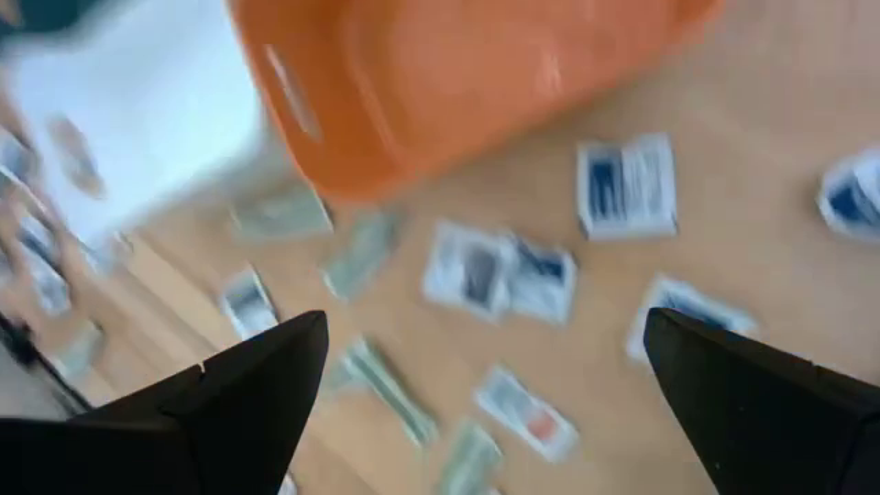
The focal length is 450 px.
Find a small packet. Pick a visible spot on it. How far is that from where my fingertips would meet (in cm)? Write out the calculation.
Where the fingertips would meet: pixel (484, 325), depth ≈ 10.9 cm
Small packet: pixel (517, 410), depth ≈ 28.6 cm
Forward = object depth − fingertip depth = 28.6 − 10.9 = 17.7 cm
Right of the fingertips ≈ 3.9 cm
Down from the fingertips ≈ 8.5 cm
Distance = √(forward² + right² + down²) = √(17.7² + 3.9² + 8.5²) = 20.0 cm
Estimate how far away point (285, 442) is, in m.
0.085
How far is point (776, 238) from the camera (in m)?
0.216
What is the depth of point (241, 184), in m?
0.347
